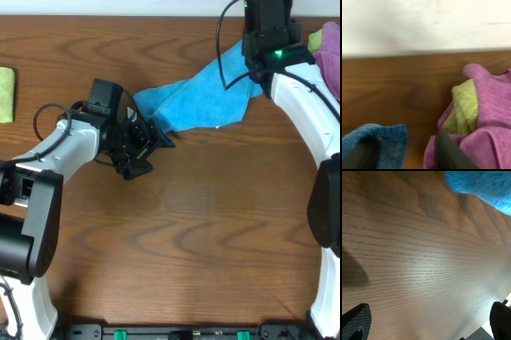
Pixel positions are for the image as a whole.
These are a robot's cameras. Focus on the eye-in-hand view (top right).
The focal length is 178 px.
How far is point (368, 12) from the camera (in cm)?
27.0
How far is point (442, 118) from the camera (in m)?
0.284
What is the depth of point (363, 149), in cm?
7.0
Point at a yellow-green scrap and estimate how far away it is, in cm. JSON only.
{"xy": [466, 109], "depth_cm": 23.4}
